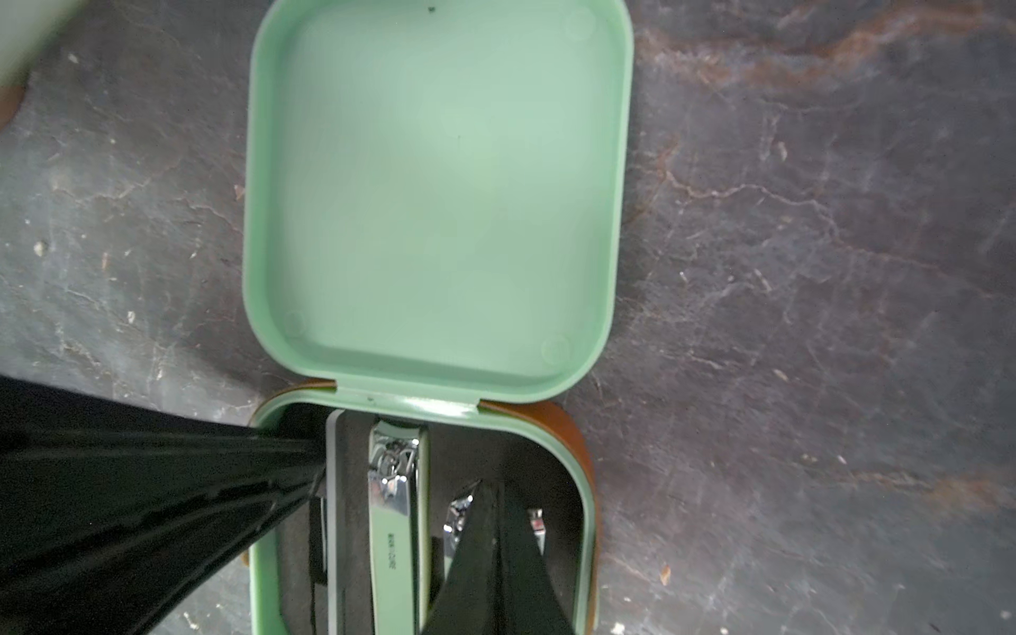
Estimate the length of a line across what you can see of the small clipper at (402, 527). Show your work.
Real size ≈ 1.7 cm
Edge pixels: (370, 528), (426, 527)
Apparent size = √((426 - 370)² + (528 - 527)²) = 56 px
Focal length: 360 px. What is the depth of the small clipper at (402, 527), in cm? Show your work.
Depth = focal length × real size / apparent size = 360 × 1.7 / 56 = 10.9 cm
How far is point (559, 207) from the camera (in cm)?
10.2
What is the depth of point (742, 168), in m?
0.097
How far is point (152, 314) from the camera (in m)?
0.135
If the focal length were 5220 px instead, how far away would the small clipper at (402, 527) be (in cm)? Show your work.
Depth = focal length × real size / apparent size = 5220 × 1.7 / 56 = 158.5 cm
